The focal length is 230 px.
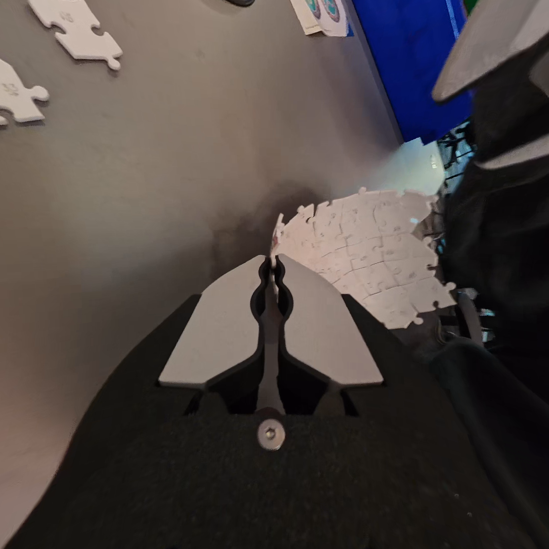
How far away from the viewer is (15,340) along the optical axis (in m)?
0.095

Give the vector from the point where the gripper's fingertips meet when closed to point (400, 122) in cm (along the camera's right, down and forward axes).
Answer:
(23.1, -26.7, 27.7)

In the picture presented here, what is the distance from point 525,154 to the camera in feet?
0.277

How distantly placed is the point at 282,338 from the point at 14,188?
132 millimetres

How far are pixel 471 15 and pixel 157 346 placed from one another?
13.8 cm

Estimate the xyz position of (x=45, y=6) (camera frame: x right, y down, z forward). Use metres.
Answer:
(-0.112, -0.131, 0.112)

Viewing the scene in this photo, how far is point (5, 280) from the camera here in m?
0.095

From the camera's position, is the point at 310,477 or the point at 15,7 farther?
the point at 15,7

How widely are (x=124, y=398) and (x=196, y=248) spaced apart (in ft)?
0.341

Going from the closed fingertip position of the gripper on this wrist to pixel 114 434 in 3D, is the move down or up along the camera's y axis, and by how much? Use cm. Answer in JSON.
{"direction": "down", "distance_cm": 4.6}

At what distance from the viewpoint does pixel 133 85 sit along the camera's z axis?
0.137m

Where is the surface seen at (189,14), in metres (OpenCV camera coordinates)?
(-0.062, -0.190, 0.168)

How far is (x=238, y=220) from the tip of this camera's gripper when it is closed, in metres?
0.051

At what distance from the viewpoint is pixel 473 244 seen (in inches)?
11.49

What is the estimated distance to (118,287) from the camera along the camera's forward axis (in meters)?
0.120

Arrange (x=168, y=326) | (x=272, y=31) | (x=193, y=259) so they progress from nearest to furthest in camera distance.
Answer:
(x=168, y=326)
(x=193, y=259)
(x=272, y=31)

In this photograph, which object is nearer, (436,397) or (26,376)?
(436,397)

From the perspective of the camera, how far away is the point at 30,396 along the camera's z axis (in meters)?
0.096

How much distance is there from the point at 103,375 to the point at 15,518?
5.4 cm

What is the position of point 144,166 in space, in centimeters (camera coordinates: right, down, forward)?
(-7.7, -6.3, 13.6)

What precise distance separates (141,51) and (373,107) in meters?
0.350

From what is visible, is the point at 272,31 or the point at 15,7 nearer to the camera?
the point at 15,7

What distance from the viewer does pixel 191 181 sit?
0.153 meters

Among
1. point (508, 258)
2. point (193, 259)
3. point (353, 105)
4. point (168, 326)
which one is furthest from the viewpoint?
point (353, 105)

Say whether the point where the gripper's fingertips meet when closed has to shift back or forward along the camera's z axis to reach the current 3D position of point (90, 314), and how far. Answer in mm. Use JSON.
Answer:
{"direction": "back", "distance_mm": 32}

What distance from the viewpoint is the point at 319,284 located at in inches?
3.99

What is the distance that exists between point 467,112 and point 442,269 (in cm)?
25.0
